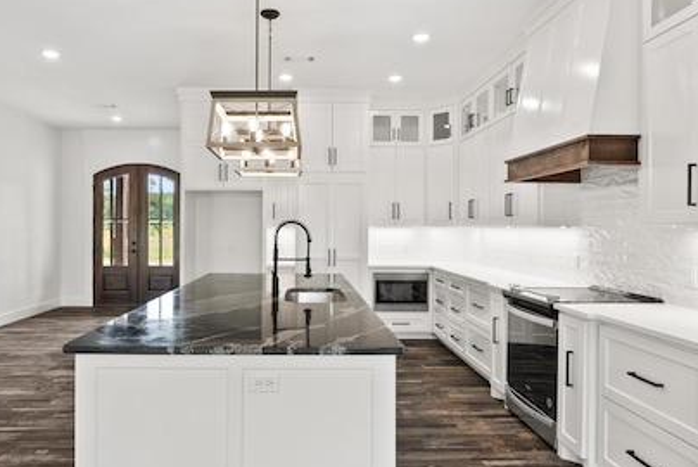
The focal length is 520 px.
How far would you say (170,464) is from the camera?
6.29ft

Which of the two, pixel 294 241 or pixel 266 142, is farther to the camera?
pixel 294 241

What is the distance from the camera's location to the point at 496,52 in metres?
4.87

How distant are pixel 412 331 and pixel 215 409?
449cm

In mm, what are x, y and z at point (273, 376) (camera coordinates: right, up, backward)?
(-287, -538, -1956)

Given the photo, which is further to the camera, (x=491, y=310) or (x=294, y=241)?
(x=294, y=241)

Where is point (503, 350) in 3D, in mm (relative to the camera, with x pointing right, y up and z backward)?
(1156, -885, -4055)

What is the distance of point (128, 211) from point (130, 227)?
0.84ft

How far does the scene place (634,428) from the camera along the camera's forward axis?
257 cm

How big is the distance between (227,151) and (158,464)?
1960 mm

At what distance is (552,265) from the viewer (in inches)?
184

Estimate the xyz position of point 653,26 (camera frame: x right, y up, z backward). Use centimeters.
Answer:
(164, 111, -298)

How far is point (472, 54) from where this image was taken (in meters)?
4.90

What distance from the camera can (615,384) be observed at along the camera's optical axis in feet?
8.92

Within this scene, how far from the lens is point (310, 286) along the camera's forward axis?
369cm

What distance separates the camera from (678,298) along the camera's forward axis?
3113 mm

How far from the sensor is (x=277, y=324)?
226 centimetres

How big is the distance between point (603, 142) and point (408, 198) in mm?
3436

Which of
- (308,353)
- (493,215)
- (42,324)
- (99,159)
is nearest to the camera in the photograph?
(308,353)

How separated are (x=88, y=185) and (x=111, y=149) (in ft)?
2.30

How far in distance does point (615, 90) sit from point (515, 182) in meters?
1.35

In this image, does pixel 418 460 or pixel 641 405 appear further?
pixel 418 460

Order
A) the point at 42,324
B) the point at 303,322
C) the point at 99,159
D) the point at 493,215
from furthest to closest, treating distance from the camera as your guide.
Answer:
the point at 99,159 → the point at 42,324 → the point at 493,215 → the point at 303,322
